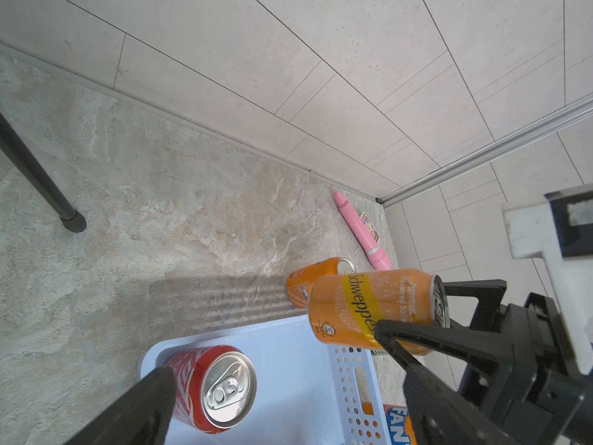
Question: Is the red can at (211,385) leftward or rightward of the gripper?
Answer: left

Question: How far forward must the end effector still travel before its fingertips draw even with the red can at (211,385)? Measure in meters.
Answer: 0.065

